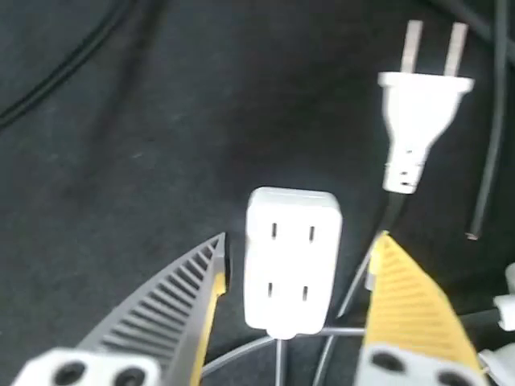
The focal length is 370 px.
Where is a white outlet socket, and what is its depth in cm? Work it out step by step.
Location: (290, 265)
Edges: (283, 339), (296, 190)
Size in the image = √((296 − 283)² + (339 − 190)²) = 150 px
Physical size ≈ 5.4 cm
Depth = focal length × physical size ÷ size in the image = 370 × 5.4 ÷ 150 = 13.3 cm
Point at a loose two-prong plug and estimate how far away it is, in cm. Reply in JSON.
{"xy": [421, 100], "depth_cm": 11.2}
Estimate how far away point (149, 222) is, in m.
0.142
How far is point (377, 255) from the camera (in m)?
0.112
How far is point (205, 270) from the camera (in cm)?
10.8
